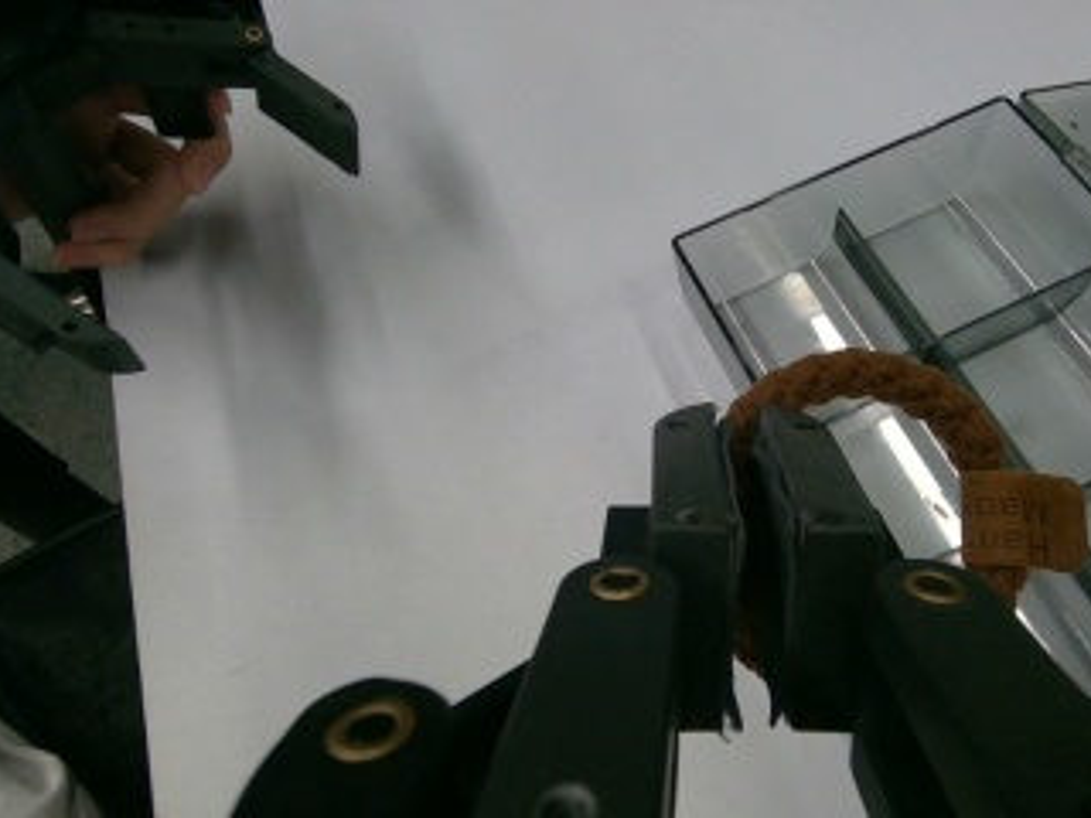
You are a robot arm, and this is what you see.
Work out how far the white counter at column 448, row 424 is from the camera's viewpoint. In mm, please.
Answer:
The white counter at column 448, row 424 appears at a camera distance of 272 millimetres.
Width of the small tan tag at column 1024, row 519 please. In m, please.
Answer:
The breadth of the small tan tag at column 1024, row 519 is about 0.014 metres.
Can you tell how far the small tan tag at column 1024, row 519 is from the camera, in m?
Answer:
The small tan tag at column 1024, row 519 sits 0.086 metres from the camera.
